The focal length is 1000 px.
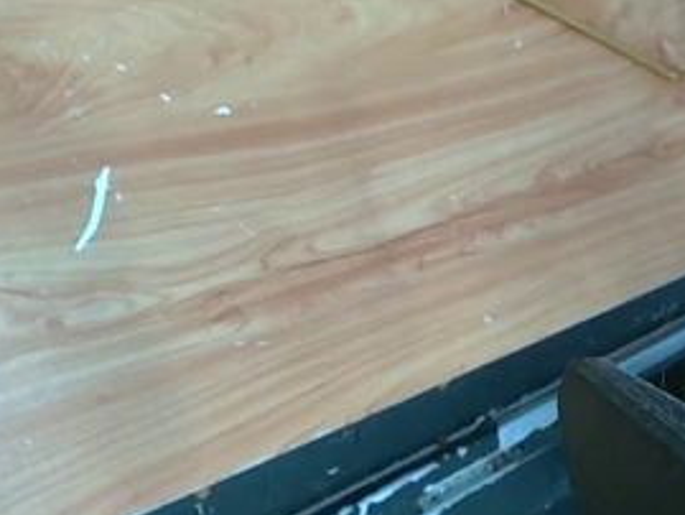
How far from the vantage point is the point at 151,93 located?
378 millimetres

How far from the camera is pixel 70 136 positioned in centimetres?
35.4

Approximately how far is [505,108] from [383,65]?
0.264ft

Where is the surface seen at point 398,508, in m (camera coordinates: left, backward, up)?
(-0.023, -0.428, -0.107)

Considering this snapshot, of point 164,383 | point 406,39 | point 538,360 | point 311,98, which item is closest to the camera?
point 164,383

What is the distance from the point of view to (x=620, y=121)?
1.850 ft

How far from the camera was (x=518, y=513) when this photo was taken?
0.472 meters

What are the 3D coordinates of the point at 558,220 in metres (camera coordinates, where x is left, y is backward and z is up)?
(-0.110, -0.519, 0.019)

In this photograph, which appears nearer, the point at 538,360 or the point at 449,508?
the point at 449,508

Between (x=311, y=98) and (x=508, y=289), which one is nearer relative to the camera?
(x=311, y=98)

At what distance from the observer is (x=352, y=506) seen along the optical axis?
16.28 inches

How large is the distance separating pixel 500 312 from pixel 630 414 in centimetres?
35.7

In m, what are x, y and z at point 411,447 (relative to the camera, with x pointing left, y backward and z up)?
(-0.030, -0.443, -0.084)

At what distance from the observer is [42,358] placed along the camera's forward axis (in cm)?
33.7

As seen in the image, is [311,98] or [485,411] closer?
[311,98]

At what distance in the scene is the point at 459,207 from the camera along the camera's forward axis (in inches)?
18.68

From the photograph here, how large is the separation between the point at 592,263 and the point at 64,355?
0.296 m

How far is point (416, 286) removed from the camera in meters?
0.450

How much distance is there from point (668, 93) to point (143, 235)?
36.2 cm

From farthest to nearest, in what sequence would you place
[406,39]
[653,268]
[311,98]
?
1. [653,268]
2. [406,39]
3. [311,98]

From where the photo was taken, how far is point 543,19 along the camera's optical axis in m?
0.534

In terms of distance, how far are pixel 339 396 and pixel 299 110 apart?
0.121 metres
